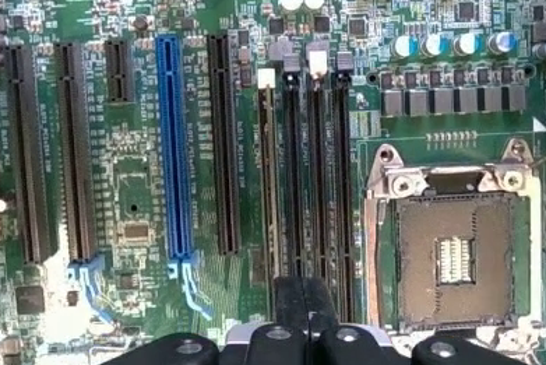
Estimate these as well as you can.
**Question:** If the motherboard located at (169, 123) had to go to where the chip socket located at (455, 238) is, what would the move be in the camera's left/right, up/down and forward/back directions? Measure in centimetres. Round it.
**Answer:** 12 cm right, then 5 cm down, then 1 cm forward.

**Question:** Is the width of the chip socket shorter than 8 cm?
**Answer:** Yes.

